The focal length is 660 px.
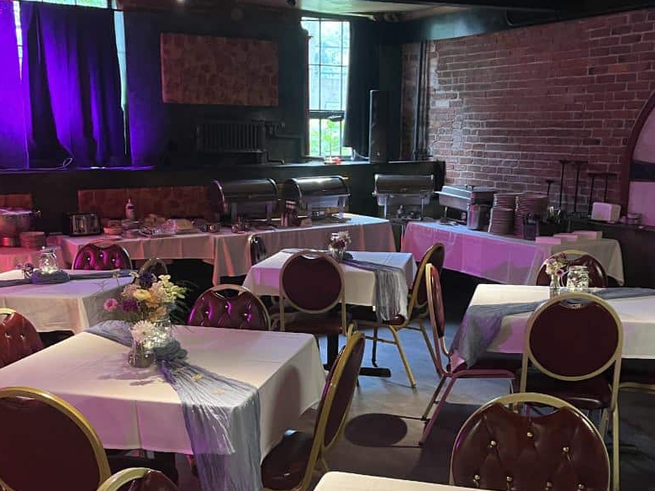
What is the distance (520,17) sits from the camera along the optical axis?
5927 mm

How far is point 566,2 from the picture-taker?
5.40 metres

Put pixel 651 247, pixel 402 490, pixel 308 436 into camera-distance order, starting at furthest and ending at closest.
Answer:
pixel 651 247 → pixel 308 436 → pixel 402 490

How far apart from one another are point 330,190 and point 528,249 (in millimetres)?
1816

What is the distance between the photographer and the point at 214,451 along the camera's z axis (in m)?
1.97

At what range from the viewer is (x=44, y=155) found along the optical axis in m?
6.11

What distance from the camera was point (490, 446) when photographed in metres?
1.77

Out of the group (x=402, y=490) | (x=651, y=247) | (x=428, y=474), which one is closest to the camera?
(x=402, y=490)

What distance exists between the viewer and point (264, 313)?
3011 mm

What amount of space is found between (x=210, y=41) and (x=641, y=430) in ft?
17.4

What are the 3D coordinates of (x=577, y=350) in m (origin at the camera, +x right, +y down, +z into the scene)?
(1.03, 0.43, 2.75)

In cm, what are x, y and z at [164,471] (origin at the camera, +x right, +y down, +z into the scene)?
(-53, 73, 215)

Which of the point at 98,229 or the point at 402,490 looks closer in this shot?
the point at 402,490

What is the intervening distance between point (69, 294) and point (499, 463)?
2.39m

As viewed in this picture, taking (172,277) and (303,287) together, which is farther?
(172,277)

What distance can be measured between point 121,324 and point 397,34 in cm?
549

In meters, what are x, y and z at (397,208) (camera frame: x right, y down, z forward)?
(0.66, -0.34, 6.26)

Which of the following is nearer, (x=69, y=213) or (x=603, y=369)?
(x=603, y=369)

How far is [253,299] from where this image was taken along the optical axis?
3024 mm

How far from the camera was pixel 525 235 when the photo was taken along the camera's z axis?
5.00 m

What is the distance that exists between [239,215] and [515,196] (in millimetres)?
2215

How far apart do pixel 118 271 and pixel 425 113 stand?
4.47 m

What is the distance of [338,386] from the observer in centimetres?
210
